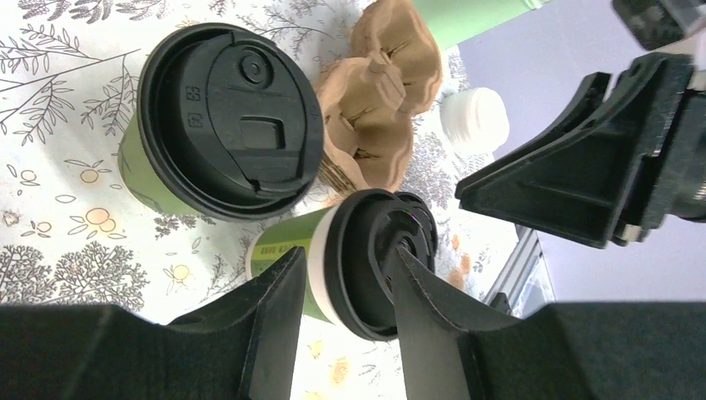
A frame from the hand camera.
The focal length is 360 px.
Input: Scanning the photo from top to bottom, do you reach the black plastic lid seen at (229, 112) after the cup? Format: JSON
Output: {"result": "no"}
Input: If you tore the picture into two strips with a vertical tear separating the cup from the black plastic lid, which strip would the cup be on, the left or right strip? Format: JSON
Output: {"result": "right"}
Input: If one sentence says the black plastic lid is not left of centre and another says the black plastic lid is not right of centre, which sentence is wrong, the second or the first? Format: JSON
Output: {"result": "the first"}
